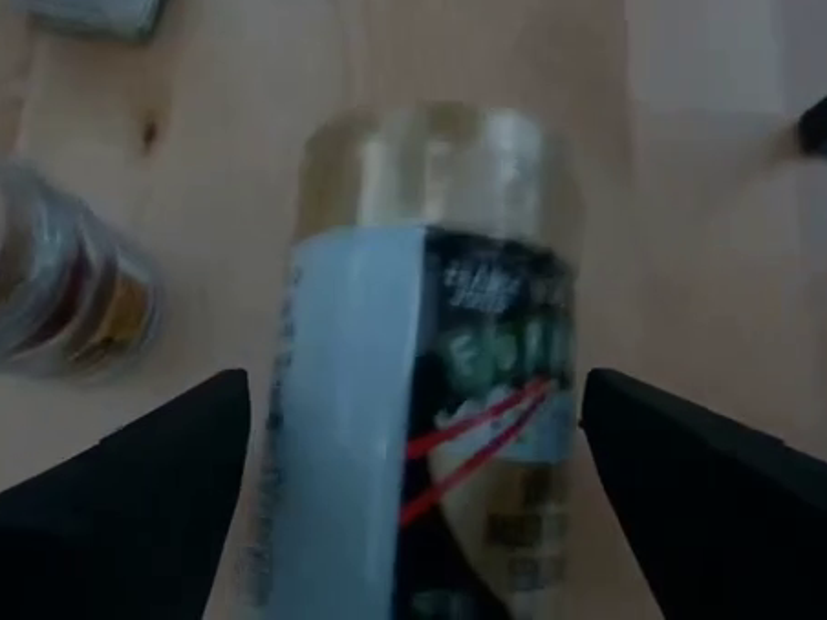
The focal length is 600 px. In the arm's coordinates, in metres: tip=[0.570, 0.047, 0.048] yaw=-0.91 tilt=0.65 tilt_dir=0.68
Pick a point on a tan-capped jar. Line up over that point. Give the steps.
Tan-capped jar: at (434, 383)
Going straight down, the gripper lands at: (419, 392)
Gap right in the image: about 0.001 m
Gap up in the image: about -0.002 m
Image right, in the arm's axes = (cos(yaw), sin(yaw)) = (cos(-0.91), sin(-0.91)) = (0.614, -0.790)
Image up, in the arm's axes = (-sin(yaw), cos(yaw)) = (0.790, 0.614)
Move = gap right * image right + gap up * image up = 0.001 * (0.614, -0.790) + (-0.002) * (0.790, 0.614) = (-0.001, -0.002) m
New position = tip + move = (0.570, 0.047) + (-0.001, -0.002) = (0.569, 0.045) m
Length of the move = sqrt((-0.001)^2 + (-0.002)^2) = 0.002 m
Lined up already (within 0.02 m)? 0.002 < 0.02, so yes
